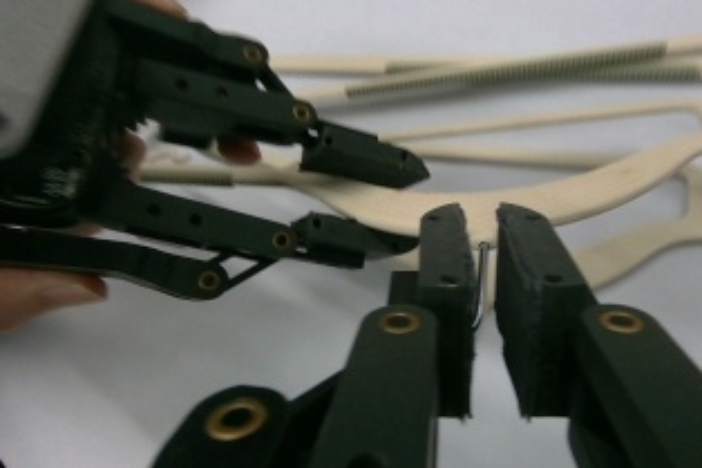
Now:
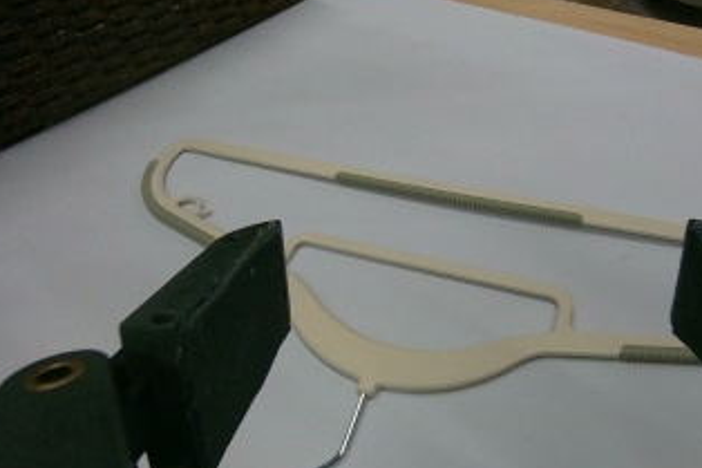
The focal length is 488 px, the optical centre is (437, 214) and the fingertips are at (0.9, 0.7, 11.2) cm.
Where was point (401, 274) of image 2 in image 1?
[488, 172]
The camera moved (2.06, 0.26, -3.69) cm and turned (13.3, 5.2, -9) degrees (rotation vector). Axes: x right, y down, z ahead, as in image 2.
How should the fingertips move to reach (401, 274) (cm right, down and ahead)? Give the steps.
In image 1: (488, 172)
Lens distortion: small
Without the rotation = (488, 172) rotated by (-13.3, -5.2, 9) degrees = (441, 290)
Disparity in x = 441 − 401 = 40 px
Pixels from centre = 441 − 437 = 4 px
Depth = (focal length × move right − pixels from centre × move ahead) ÷ disparity = (488 × 2.06 − 4 × (-3.69)) ÷ 40 = (1005.28 − (-14.76)) ÷ 40 = 1020.04 ÷ 40 = 25.5 cm
Right of the camera = (x − centre x) × depth ÷ focal length = (401 − 437) × 25.5 ÷ 488 = -1.9 cm
Down from the camera = (y − centre y) × depth ÷ focal length = (274 − 214) × 25.5 ÷ 488 = 3.1 cm
Offset = (right, down, depth) − fingertips = (-1.9, 3.1, 25.5) − (0.9, 0.7, 11.2) = (-2.8, 2.4, 14.3) cm
Would the fingertips close on that exact spot? no
